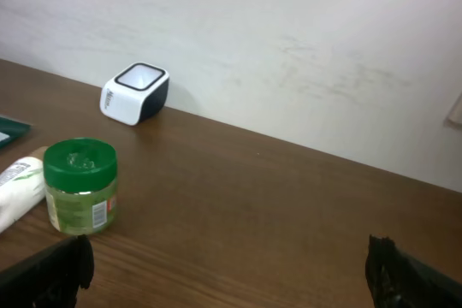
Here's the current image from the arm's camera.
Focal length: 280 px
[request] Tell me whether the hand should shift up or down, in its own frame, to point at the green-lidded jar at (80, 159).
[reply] Down.
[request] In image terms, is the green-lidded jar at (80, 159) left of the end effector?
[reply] Yes.
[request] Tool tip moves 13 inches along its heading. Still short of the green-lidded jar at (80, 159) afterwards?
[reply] No.
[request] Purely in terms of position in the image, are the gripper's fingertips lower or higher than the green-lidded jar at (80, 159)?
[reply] Lower.
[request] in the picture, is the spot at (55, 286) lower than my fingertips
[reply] Yes.
